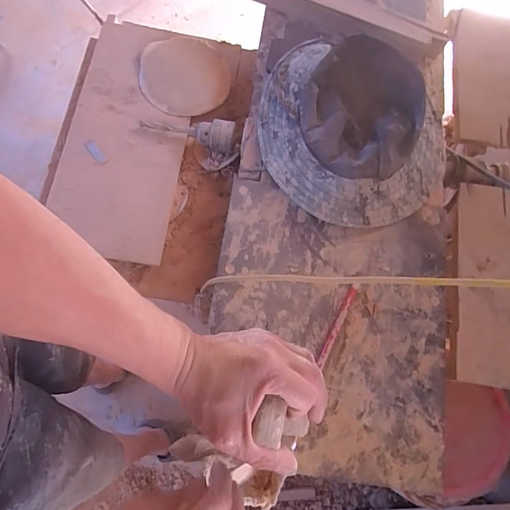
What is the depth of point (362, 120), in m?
0.533
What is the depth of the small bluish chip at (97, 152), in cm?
64.5
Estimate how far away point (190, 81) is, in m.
0.670
